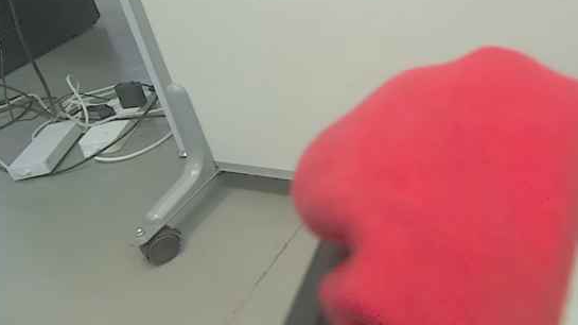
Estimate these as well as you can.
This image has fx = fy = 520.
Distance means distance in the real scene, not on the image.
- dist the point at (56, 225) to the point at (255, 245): 43.2 cm.
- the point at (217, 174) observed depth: 112.1 cm.
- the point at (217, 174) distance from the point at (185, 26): 36.0 cm.
